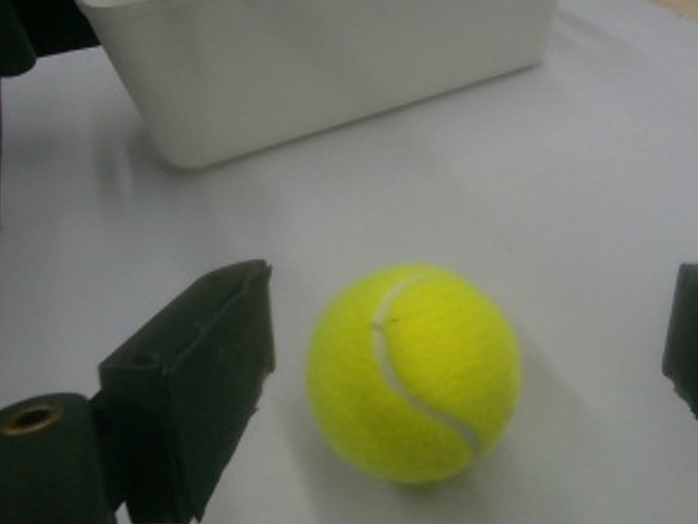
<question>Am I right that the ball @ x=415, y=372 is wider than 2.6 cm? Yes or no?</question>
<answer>yes</answer>
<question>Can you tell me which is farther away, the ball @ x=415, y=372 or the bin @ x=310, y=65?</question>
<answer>bin</answer>
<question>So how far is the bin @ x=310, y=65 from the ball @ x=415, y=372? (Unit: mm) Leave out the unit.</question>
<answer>206</answer>
